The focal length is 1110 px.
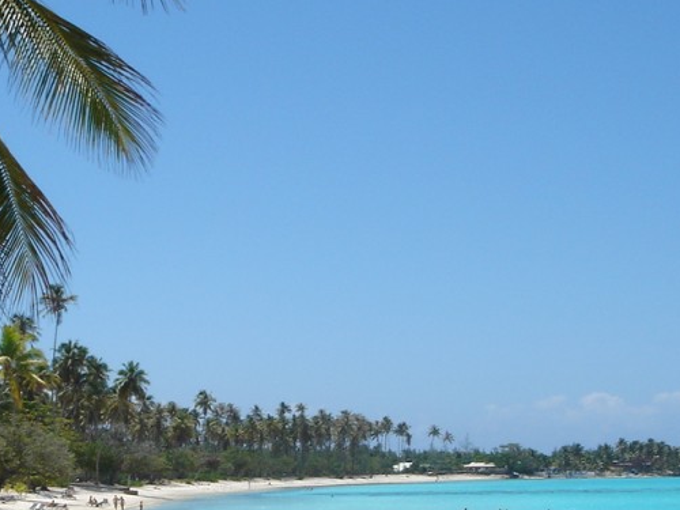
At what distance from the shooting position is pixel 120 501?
72609 millimetres

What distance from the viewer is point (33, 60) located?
6703 millimetres

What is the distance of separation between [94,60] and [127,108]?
352 millimetres

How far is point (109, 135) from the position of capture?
6.90 meters

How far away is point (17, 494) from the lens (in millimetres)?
71666

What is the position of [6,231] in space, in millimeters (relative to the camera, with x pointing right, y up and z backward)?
(-1994, 141, -6479)

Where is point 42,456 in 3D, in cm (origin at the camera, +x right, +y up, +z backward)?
(-1762, -1197, -6421)

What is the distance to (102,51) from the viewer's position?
6.84 metres

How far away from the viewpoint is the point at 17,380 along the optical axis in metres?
50.6

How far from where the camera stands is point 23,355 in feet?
165

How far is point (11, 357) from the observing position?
49.2 meters

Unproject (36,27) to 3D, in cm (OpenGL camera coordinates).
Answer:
(-184, 138, -662)

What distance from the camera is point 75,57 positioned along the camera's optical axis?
6674mm
